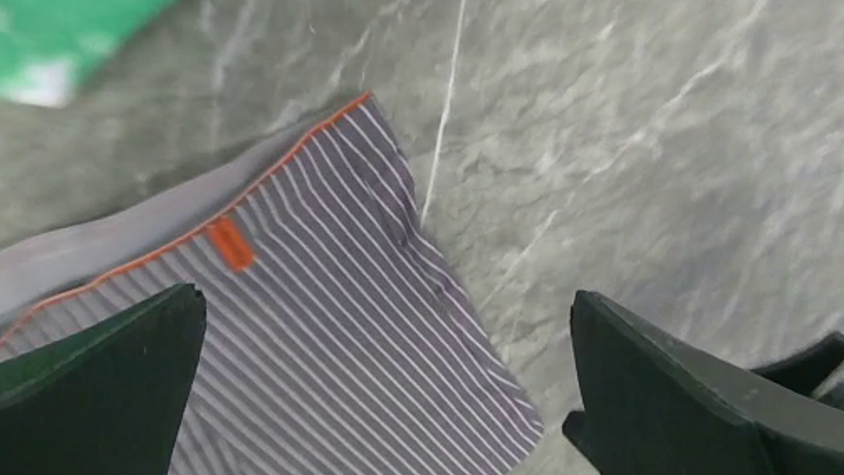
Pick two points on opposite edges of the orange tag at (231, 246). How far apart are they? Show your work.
True size ~ 2.4 cm
Endpoints: (214, 220), (246, 268)
Size in the image = sqrt((246 - 214)**2 + (268 - 220)**2) = 58 px
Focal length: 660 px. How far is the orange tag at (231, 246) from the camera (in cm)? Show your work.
Depth = focal length * true size / size in the image = 660 * 2.4 / 58 = 27.3 cm
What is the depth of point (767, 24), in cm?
42.2
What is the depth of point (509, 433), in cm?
38.0
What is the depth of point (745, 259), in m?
0.47
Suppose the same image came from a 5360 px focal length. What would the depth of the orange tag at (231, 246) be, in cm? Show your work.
Depth = focal length * true size / size in the image = 5360 * 2.4 / 58 = 221.8 cm
